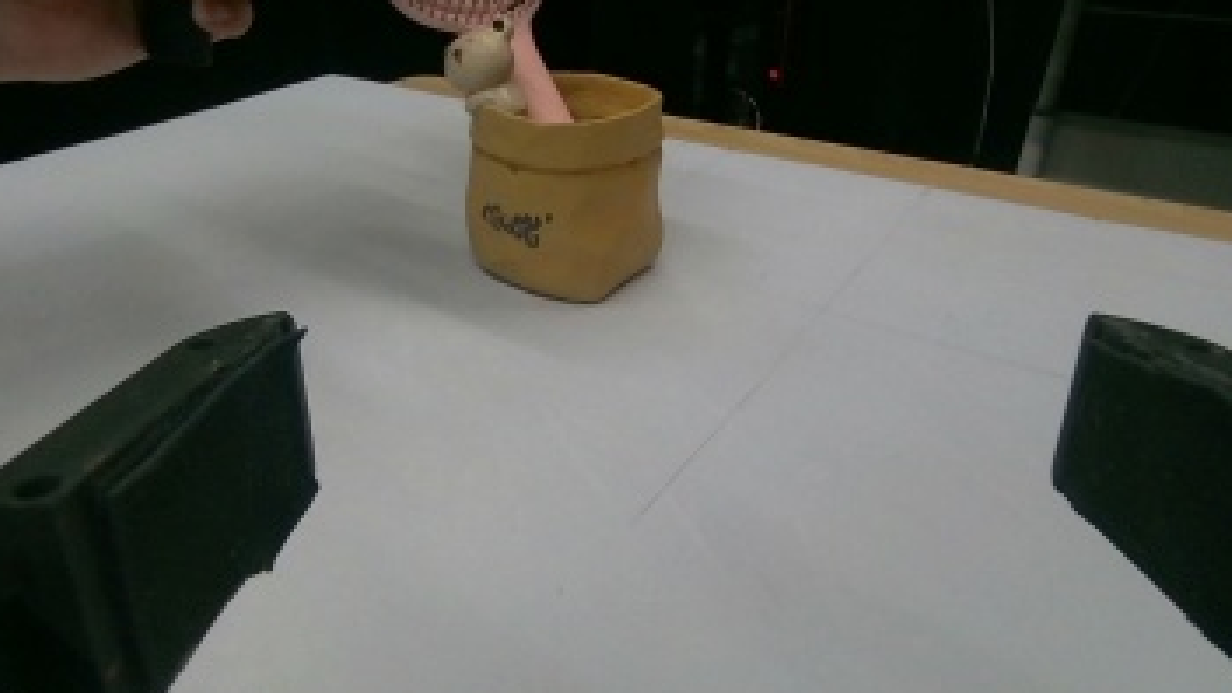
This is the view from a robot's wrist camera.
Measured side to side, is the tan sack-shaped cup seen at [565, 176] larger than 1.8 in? yes
